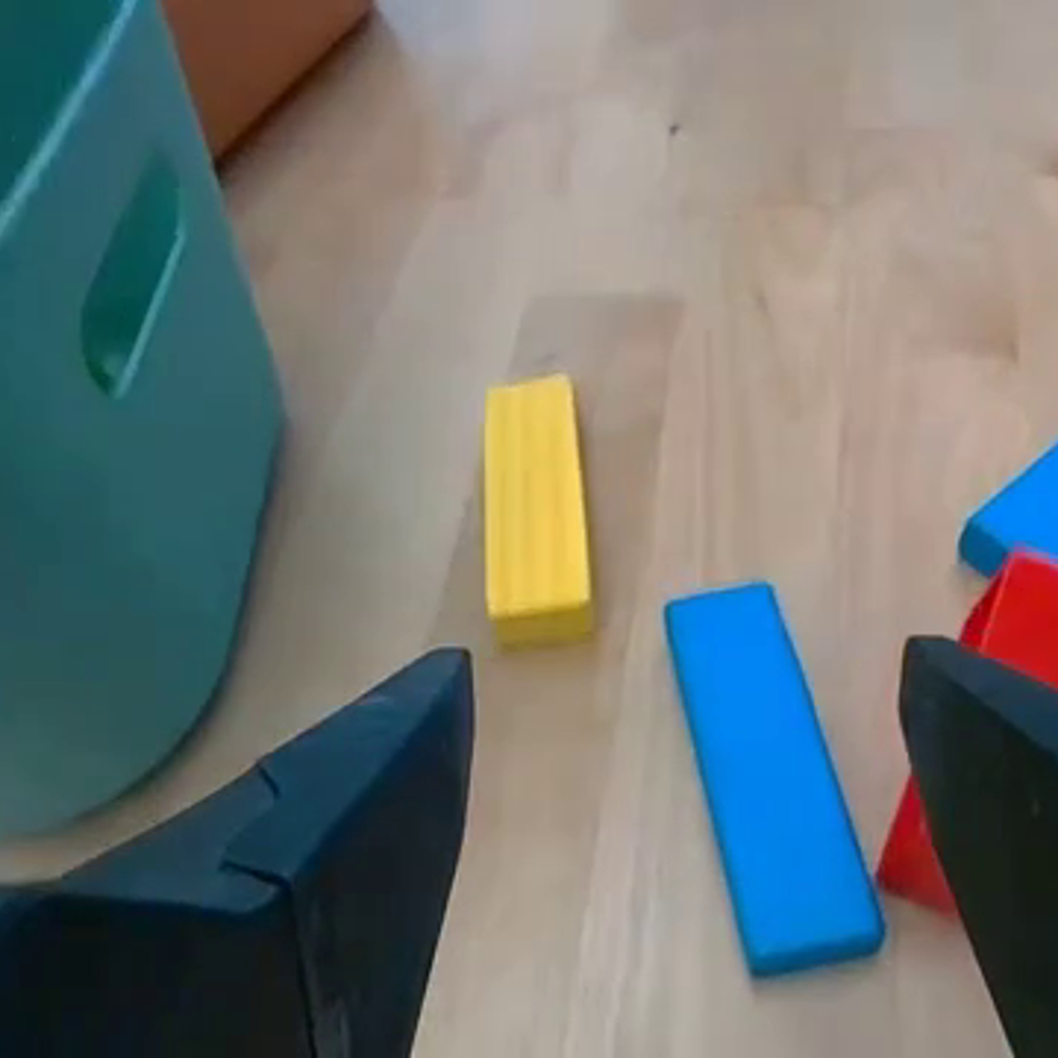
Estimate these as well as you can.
[request] Set the gripper width for the yellow bar at 536,506: how wide is it?
[reply] 2.5 cm
[request] what depth is the blue bar at 771,771 at
[reply] 18.1 cm
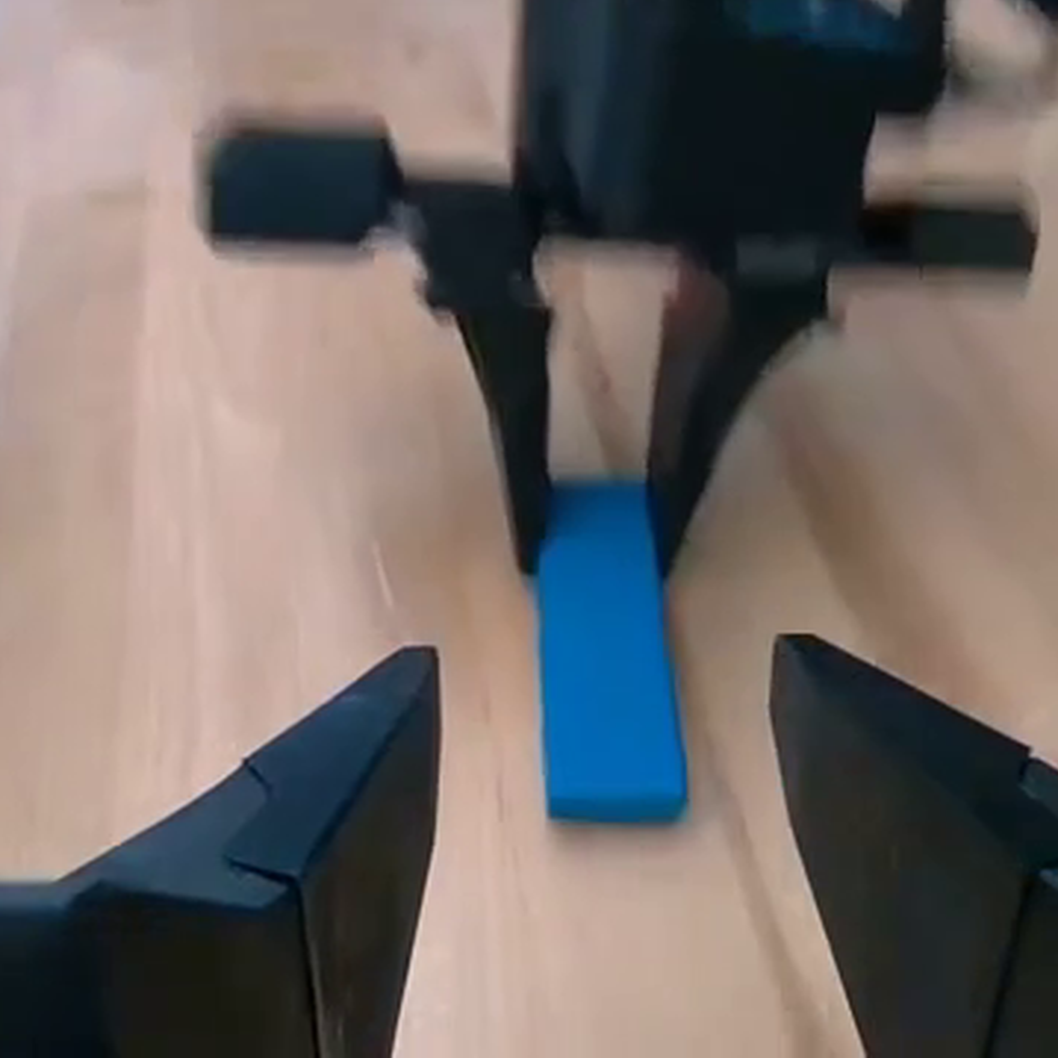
[request] Set the gripper width for the blue bar: how wide is it?
[reply] 3.0 cm
[request] what depth is the blue bar at
[reply] 22.3 cm
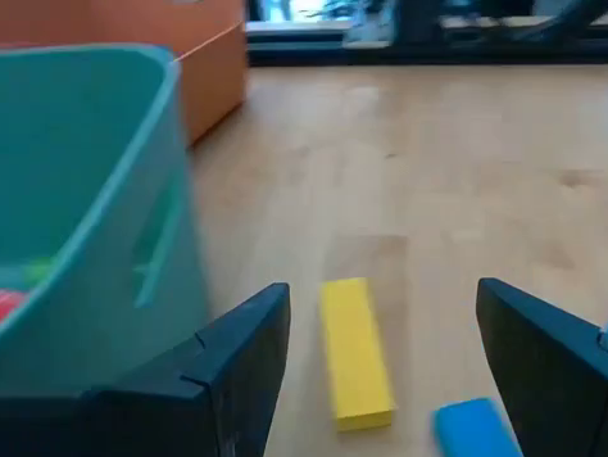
[request] Set the gripper width for the yellow bar block: how wide is it?
[reply] 2.5 cm
[request] what depth is the yellow bar block at
[reply] 18.4 cm
